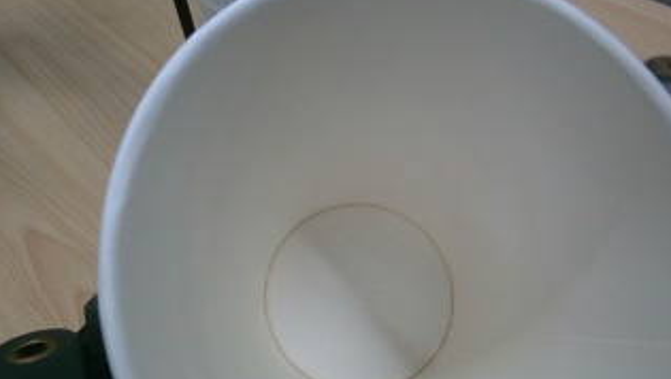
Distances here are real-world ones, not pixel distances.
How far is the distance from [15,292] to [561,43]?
0.26 metres

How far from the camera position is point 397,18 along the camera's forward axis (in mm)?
88

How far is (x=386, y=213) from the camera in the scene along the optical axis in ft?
0.47

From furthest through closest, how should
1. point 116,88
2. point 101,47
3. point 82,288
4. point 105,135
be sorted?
point 101,47 > point 116,88 > point 105,135 > point 82,288

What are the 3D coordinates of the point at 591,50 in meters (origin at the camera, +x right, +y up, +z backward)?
(0.044, 0.024, -0.080)

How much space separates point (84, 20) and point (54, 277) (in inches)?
9.58

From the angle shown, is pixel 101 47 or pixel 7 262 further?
pixel 101 47

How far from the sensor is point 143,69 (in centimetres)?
34.3

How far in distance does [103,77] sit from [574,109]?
13.19 inches

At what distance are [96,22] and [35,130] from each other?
125 millimetres

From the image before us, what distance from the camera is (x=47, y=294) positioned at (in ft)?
0.75

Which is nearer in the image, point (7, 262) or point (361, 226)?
point (361, 226)

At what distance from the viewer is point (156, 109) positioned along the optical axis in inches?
2.91

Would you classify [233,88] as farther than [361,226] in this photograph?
No

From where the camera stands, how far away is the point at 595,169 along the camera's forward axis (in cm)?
8.4

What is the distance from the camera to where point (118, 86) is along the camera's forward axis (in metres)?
0.33

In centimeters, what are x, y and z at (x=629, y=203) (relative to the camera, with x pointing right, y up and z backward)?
(5.1, -0.2, -7.9)

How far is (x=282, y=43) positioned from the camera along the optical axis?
0.284ft

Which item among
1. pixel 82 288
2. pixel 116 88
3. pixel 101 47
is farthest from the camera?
pixel 101 47

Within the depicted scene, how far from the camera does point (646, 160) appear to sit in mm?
76

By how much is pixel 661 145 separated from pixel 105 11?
1.390ft

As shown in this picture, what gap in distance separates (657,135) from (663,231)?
0.052 feet

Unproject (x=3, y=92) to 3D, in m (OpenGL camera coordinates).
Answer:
(-0.232, 0.068, -0.330)
